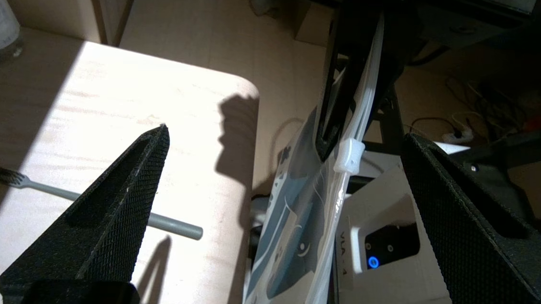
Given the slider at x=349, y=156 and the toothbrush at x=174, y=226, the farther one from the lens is the toothbrush.
